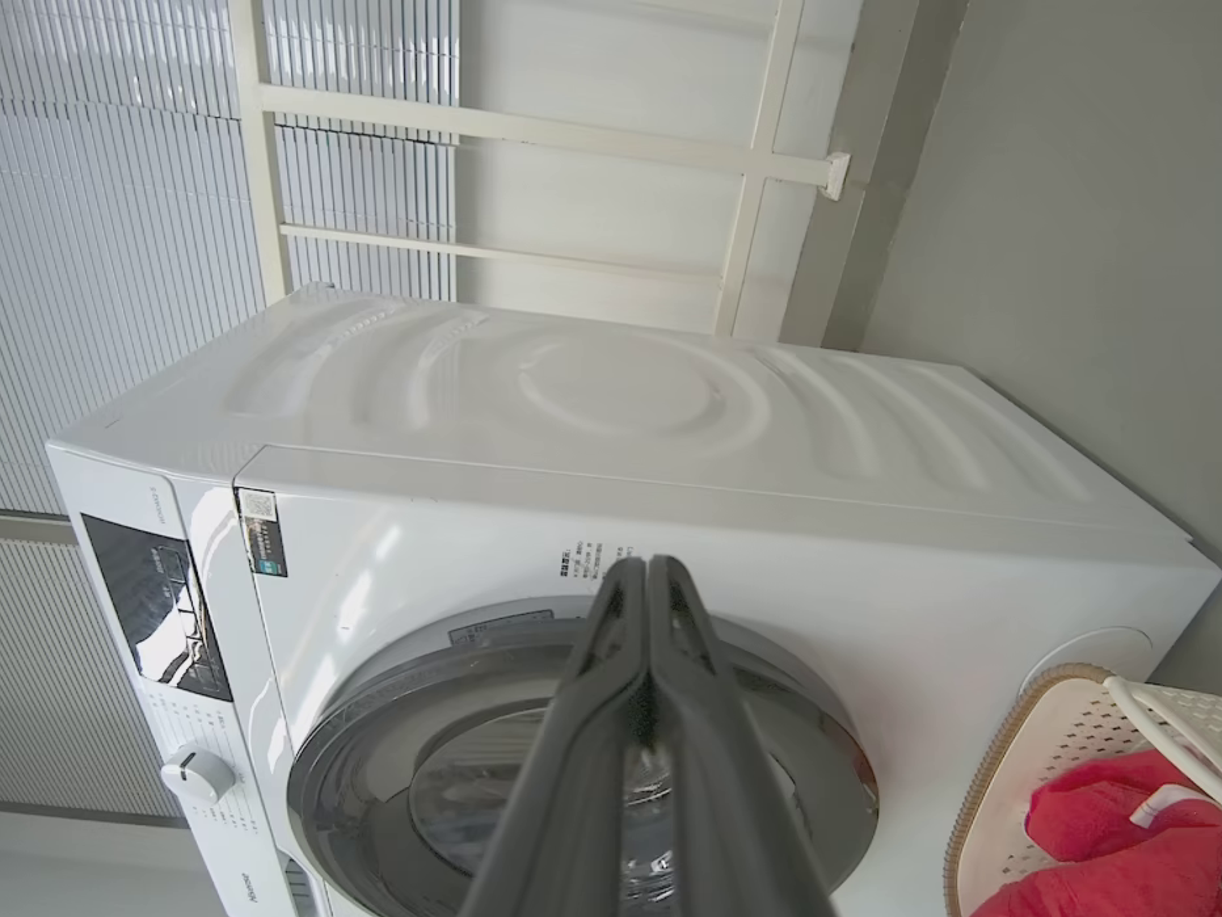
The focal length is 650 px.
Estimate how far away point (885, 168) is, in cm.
107.5
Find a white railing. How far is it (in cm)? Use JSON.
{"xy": [753, 162], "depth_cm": 108.7}
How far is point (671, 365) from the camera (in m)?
0.625
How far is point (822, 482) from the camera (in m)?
0.462
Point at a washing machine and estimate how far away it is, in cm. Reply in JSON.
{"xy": [362, 493], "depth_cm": 40.4}
